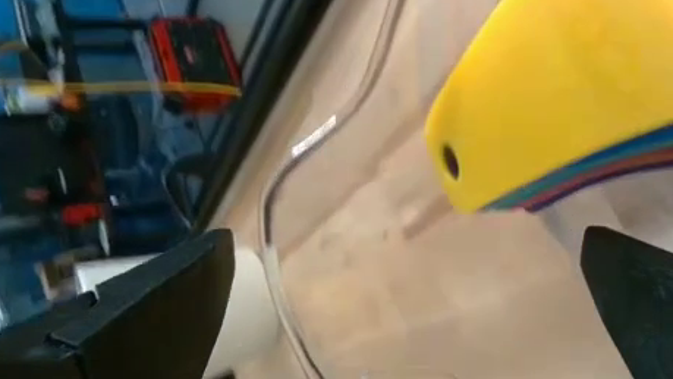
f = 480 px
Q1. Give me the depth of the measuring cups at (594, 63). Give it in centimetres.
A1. Measured from the camera, the measuring cups at (594, 63) are 7.7 centimeters away.

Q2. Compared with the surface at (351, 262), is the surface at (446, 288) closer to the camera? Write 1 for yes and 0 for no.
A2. 1

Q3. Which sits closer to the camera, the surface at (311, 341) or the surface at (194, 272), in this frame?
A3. Of the surface at (311, 341) and the surface at (194, 272), nearest the camera position is the surface at (194, 272).

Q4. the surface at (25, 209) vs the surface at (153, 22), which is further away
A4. For the surface at (25, 209) versus the surface at (153, 22), the deeper object is the surface at (153, 22).

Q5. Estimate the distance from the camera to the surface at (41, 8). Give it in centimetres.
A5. The estimated depth of the surface at (41, 8) from the camera is 239.6 centimeters.

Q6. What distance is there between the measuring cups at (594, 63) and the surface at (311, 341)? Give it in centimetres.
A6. The direct distance between the measuring cups at (594, 63) and the surface at (311, 341) works out to 33.9 centimeters.

